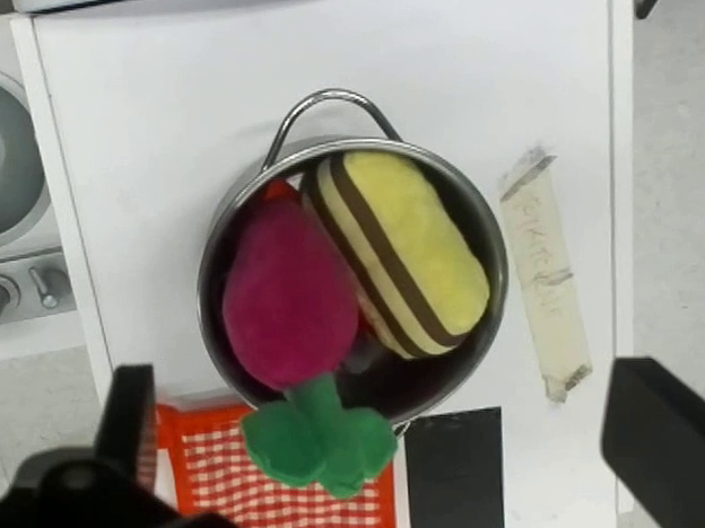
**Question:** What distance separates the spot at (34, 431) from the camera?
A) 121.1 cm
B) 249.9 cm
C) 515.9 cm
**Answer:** A)

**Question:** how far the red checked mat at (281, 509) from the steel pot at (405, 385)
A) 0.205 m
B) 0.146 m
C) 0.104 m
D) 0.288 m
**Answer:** C)

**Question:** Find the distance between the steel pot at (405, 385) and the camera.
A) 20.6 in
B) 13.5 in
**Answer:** B)

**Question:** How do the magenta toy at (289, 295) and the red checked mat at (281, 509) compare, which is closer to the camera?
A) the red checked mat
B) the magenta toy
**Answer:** B)

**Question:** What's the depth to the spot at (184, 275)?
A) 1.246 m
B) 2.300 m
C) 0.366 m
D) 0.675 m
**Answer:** C)

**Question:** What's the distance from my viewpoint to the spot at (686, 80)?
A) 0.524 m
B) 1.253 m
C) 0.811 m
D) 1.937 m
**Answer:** B)

